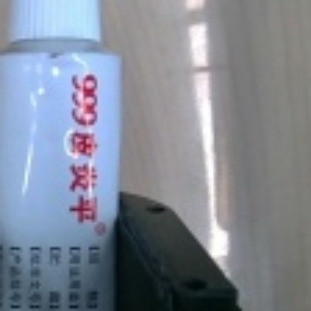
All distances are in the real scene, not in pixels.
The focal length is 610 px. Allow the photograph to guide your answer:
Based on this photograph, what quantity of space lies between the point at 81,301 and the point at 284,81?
10.1cm

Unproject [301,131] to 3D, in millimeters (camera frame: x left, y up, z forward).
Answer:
(-37, 6, 175)

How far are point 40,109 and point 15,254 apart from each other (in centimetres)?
2.2

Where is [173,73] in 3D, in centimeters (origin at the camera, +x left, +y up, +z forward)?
(-0.4, 2.1, 16.3)

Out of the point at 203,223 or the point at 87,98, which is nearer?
the point at 87,98

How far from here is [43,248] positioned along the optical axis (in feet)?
0.292

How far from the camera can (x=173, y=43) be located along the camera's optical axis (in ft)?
0.531

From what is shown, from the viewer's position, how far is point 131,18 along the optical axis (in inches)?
6.21

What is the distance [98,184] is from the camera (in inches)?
3.62

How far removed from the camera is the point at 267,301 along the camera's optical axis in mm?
178

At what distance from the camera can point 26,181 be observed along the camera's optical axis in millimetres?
89

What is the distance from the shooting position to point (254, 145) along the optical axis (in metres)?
0.172

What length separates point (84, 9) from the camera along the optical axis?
0.095m

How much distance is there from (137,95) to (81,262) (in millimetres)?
77

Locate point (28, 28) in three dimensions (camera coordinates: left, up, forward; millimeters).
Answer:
(19, 19, 93)

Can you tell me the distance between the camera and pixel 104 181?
0.304 feet

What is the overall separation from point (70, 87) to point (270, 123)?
9.2cm

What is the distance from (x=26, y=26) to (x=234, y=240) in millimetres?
100

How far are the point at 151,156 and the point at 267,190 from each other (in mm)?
34
